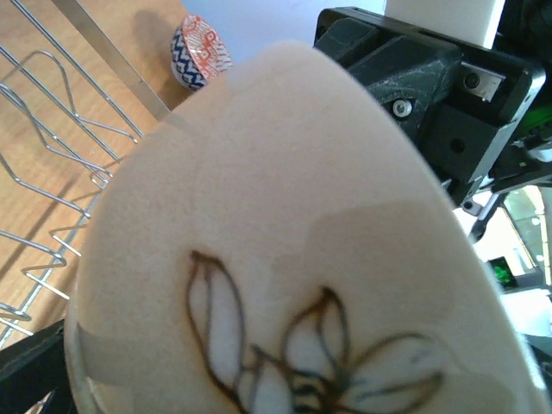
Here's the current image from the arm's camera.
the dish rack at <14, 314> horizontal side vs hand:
left
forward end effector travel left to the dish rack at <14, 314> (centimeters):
9.4
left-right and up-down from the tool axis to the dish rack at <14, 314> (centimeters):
left by 17.4; down by 9.1
